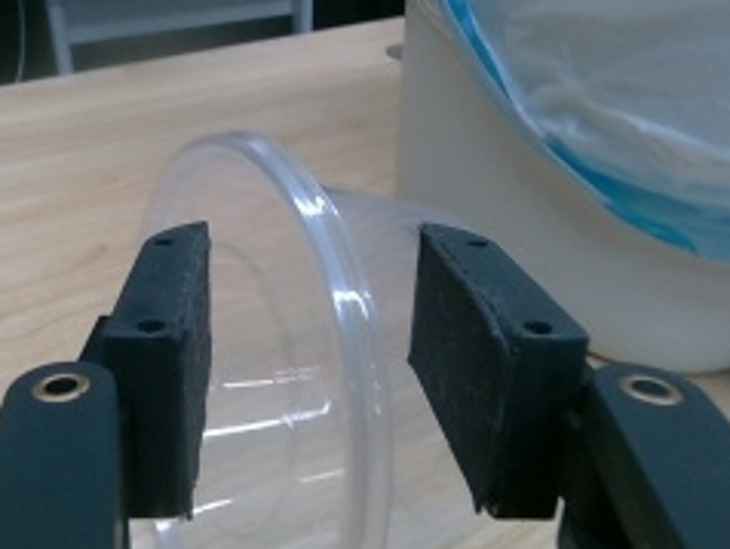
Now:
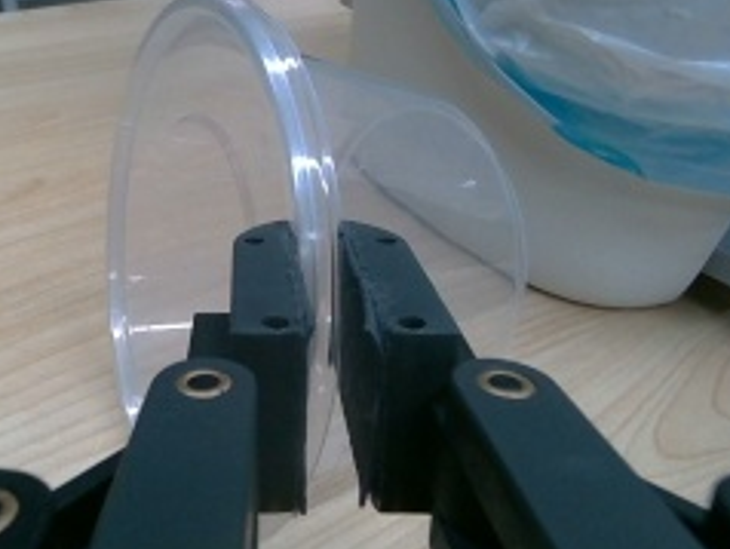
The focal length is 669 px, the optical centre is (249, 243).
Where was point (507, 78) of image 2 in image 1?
[557, 157]
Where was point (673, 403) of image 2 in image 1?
out of view
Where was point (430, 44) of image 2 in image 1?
[479, 117]
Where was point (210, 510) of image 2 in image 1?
on the gripper
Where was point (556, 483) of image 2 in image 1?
on the gripper
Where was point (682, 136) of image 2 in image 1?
out of view
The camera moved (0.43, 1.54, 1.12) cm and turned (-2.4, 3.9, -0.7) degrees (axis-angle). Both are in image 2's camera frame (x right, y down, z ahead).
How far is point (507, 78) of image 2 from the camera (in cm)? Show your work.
Same point in image 1: (557, 157)
Lens distortion: small
Without the rotation = (557, 157) rotated by (2.4, -3.9, 0.7) degrees = (506, 135)
Disparity in y = 135 − 78 = 57 px
Pixels from centre = 135 − 243 = -108 px
Depth = (focal length × move down − pixels from centre × move ahead) ÷ disparity = (669 × 1.54 − (-108) × 1.12) ÷ 57 = (1030.26 − (-120.96)) ÷ 57 = 1151.22 ÷ 57 = 20.2 cm
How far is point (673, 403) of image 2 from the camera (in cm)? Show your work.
Same point in image 1: out of view, so can't triangulate
Estimated depth ≈ 20.7 cm
